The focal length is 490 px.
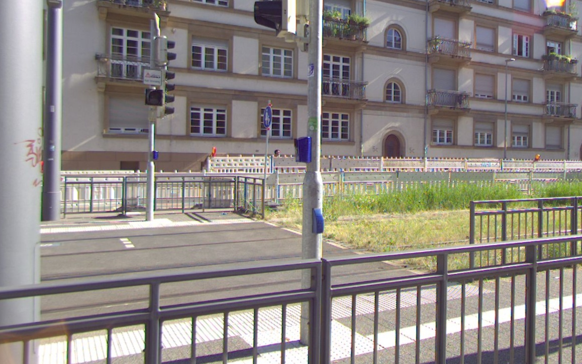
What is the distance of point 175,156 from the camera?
2444cm

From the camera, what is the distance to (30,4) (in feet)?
6.34

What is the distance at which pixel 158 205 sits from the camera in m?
15.2

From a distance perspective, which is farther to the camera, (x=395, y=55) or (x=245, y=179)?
(x=395, y=55)

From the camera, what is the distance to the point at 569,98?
117 feet

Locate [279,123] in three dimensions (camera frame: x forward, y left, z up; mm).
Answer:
(26637, 588, 3030)

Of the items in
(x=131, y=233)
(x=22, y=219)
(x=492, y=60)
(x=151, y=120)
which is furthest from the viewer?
(x=492, y=60)

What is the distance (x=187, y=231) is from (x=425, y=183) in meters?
8.61

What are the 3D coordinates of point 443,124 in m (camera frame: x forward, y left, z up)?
(31.09, -9.99, 3.63)

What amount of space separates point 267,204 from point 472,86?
23429mm

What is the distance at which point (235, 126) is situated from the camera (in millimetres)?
25521

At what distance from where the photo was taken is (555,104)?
35652 mm

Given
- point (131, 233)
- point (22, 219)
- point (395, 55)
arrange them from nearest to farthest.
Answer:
point (131, 233) < point (22, 219) < point (395, 55)

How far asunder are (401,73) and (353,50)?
353cm

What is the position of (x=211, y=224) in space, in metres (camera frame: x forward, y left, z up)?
(10.77, 1.66, -0.85)

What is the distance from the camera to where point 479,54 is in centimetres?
3184

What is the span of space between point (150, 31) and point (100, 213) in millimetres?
13747

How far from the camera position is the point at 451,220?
1135 cm

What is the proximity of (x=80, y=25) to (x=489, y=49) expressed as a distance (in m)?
24.9

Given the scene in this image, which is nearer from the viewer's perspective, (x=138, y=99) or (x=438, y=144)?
(x=138, y=99)

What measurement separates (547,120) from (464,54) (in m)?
9.96

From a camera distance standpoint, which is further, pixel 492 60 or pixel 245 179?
pixel 492 60

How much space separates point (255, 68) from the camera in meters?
25.7
